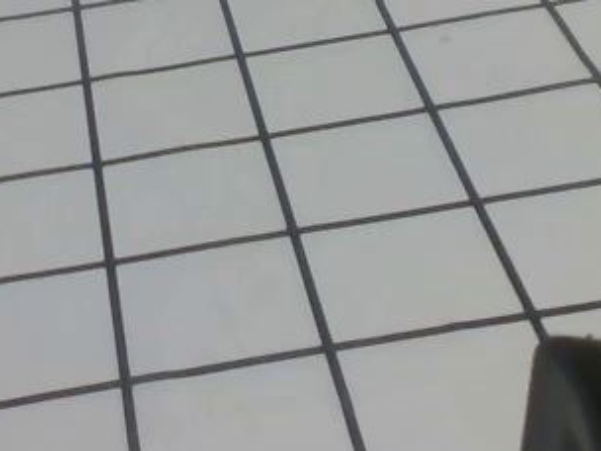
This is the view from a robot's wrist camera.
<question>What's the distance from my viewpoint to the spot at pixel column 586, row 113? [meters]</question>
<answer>roughly 0.334 m</answer>
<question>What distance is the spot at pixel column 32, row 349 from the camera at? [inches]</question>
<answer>roughly 11.0 in</answer>
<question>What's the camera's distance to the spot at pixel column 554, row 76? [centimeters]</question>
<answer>roughly 34.5 cm</answer>
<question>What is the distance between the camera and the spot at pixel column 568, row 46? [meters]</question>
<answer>roughly 0.355 m</answer>
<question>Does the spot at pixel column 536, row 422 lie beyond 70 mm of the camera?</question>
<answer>yes</answer>
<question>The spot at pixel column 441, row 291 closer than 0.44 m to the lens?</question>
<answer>yes</answer>
